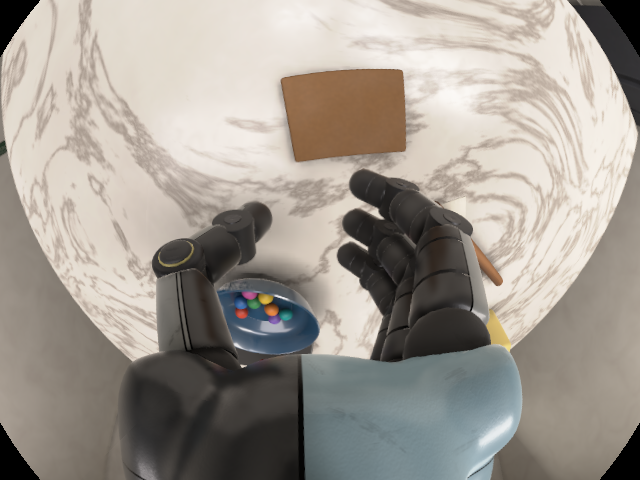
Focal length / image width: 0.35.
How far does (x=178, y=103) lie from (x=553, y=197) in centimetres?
61.2

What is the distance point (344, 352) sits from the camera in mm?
495

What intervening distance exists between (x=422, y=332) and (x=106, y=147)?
0.376 metres

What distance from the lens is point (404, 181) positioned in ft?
0.412

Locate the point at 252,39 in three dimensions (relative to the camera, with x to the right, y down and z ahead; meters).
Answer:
(-0.065, -0.194, 0.145)

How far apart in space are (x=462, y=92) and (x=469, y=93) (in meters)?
0.011

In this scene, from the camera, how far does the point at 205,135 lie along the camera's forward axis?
0.201 metres

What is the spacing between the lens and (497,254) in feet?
1.069

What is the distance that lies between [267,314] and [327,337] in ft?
0.491

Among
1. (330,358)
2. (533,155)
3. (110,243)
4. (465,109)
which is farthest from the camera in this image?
(110,243)

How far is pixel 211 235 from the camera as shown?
109 mm

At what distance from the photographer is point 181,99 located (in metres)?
0.172

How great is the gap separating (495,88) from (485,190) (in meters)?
0.144

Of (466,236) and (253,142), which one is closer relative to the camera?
(466,236)

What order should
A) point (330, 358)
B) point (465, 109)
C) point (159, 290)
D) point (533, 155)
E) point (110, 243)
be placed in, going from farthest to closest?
point (110, 243) > point (533, 155) > point (465, 109) > point (159, 290) > point (330, 358)

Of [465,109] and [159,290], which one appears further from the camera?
[465,109]

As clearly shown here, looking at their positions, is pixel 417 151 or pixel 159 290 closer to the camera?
pixel 159 290

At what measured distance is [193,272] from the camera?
0.086m

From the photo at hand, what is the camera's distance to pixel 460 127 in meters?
0.201

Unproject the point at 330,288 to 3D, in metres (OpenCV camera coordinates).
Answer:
(0.017, 0.077, 0.347)

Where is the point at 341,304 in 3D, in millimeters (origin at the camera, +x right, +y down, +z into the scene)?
(37, 112, 374)

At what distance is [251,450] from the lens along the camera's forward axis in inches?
0.67

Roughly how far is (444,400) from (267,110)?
0.240 meters
